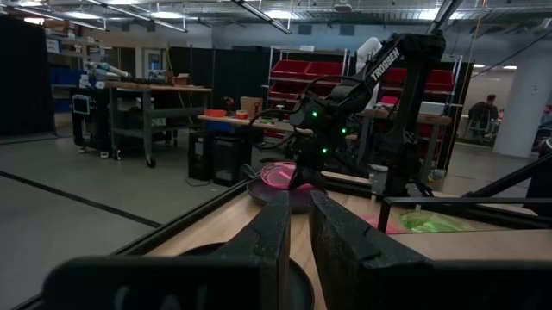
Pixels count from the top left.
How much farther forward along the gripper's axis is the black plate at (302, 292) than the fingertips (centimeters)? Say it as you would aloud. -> Eighteen centimetres.
